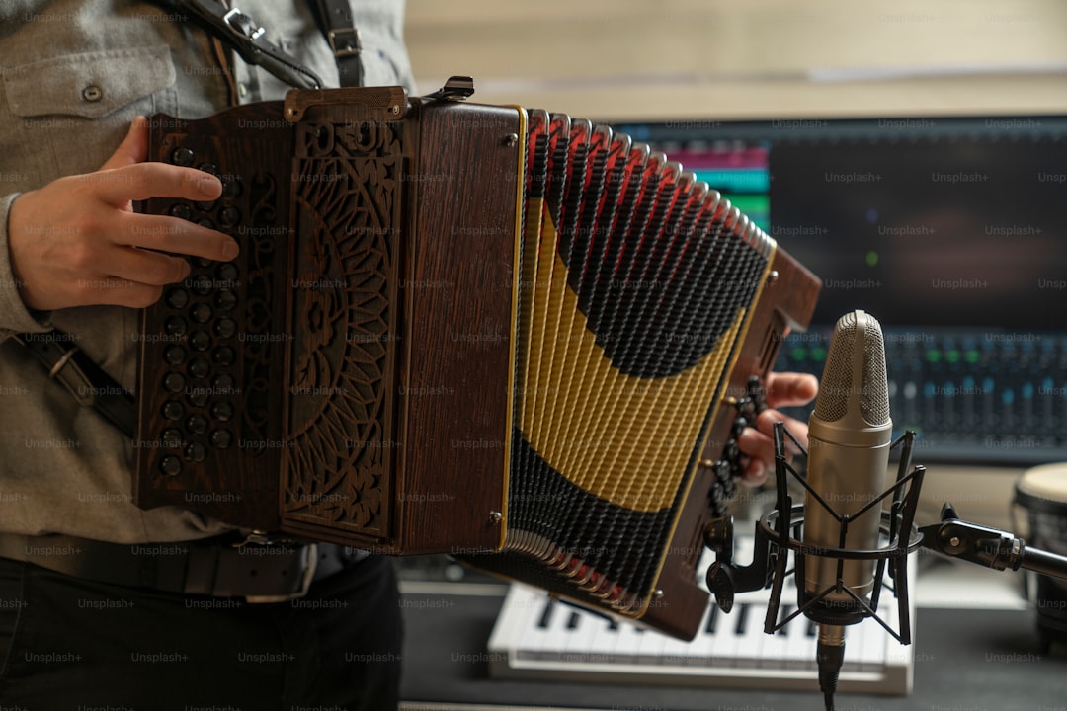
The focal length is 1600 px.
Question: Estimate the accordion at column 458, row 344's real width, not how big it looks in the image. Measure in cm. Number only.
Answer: 36.0

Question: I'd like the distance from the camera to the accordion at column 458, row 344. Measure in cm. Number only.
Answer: 93.2

